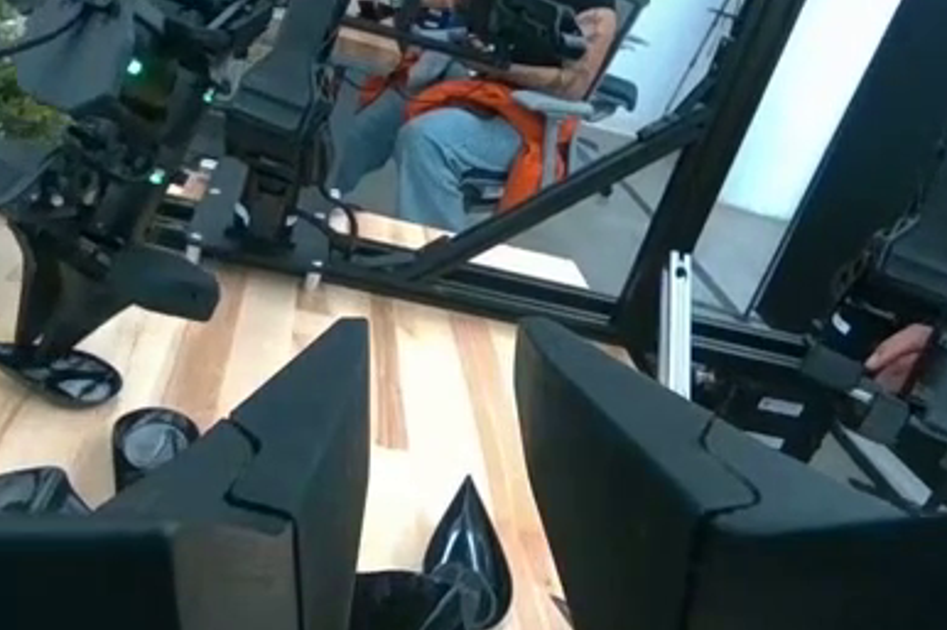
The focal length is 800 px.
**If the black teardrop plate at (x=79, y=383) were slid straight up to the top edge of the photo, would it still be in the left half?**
yes

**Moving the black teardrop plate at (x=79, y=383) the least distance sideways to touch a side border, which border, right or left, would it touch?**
left

